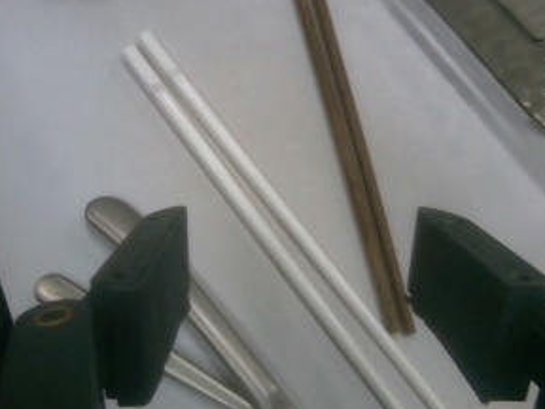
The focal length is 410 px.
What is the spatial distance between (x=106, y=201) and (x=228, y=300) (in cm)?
6.7

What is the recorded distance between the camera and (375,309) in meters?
0.174

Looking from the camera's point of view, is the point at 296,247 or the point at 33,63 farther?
the point at 33,63

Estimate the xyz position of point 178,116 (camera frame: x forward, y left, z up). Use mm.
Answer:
(202, 46, 43)

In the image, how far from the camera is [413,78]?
0.731ft

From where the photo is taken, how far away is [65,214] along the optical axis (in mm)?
178

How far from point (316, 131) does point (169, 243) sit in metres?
0.136

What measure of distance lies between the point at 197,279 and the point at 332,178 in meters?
0.077

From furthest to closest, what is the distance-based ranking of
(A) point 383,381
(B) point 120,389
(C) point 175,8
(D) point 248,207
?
(C) point 175,8, (D) point 248,207, (A) point 383,381, (B) point 120,389

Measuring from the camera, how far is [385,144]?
8.08 inches

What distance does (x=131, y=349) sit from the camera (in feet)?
0.224

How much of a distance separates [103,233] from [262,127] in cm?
8.9

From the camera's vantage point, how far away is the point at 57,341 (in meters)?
0.059

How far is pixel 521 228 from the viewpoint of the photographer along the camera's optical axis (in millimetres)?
194

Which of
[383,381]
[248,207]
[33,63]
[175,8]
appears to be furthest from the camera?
[175,8]

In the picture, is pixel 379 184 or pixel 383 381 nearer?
pixel 383 381

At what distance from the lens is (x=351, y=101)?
0.210 m

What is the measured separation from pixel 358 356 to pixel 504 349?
0.101 m

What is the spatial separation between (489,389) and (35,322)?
78 mm

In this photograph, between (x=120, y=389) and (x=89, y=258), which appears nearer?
(x=120, y=389)

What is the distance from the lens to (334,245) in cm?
18.3

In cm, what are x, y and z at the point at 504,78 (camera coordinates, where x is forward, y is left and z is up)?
(21.9, -12.2, 6.7)

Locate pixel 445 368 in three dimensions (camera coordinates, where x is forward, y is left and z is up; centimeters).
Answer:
(16.7, -7.0, -6.6)
